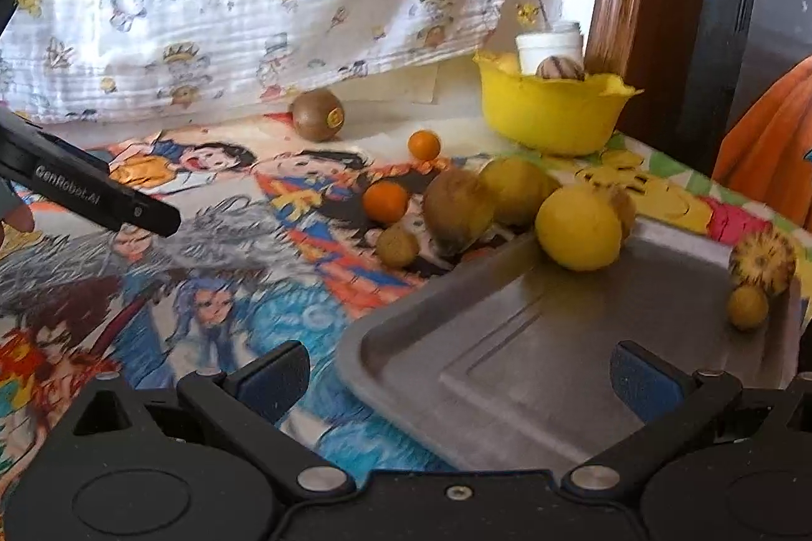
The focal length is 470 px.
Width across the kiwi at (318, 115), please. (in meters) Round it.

approx. 0.06 meters

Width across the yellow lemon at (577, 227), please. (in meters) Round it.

approx. 0.06 meters

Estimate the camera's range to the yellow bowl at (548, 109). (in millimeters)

approx. 498 millimeters

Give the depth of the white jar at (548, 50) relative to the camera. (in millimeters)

approx. 501 millimeters

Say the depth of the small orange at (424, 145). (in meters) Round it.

approx. 0.47 meters

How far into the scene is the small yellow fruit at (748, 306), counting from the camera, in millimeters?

approx. 250 millimeters

